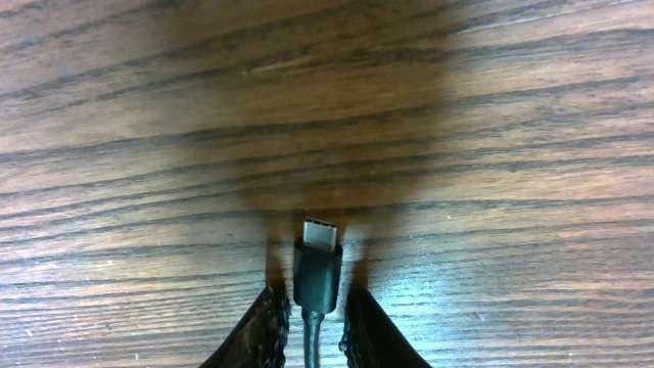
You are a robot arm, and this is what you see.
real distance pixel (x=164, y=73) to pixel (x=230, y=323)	7.5 centimetres
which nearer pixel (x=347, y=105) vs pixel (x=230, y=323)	Pixel (x=347, y=105)
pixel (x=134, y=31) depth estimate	6.6 centimetres
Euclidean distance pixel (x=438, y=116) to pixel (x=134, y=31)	6.5 centimetres
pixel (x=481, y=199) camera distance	8.0 centimetres
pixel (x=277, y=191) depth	8.1 centimetres
